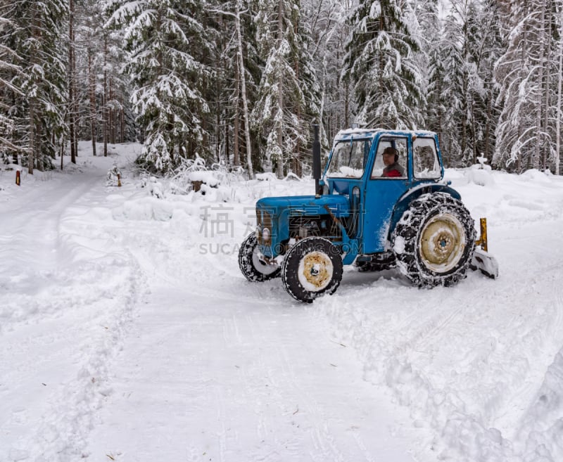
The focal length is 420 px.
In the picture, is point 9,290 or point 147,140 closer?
point 9,290

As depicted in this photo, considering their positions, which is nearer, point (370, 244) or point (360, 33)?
point (370, 244)

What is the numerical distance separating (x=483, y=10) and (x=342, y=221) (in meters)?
29.8

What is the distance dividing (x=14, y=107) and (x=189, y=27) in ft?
34.1

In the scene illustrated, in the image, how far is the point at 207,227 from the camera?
9.96 m

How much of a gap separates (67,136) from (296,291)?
897 inches

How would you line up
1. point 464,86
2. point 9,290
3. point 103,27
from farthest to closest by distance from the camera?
point 464,86 > point 103,27 > point 9,290

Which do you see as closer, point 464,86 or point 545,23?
point 545,23

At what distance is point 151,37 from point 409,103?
1094cm

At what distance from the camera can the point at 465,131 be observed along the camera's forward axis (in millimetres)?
29391

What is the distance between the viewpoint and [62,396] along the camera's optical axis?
3146 mm

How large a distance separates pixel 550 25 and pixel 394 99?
11.4 m

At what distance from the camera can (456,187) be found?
43.9 ft

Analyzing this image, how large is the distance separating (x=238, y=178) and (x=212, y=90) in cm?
834

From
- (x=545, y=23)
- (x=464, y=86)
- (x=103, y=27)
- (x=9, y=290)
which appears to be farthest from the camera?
(x=464, y=86)

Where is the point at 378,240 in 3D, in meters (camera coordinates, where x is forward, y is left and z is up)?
(6.06, -1.39, -0.13)

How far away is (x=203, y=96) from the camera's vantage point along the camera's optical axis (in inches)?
804

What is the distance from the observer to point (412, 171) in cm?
614

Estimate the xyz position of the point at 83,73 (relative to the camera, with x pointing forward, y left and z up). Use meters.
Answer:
(40.34, 18.95, 15.08)

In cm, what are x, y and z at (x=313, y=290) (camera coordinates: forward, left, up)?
(556, -42, -79)

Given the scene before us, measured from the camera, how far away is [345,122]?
29375 millimetres

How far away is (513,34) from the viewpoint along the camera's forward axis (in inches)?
793

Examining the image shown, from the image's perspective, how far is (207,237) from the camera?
9.34 meters
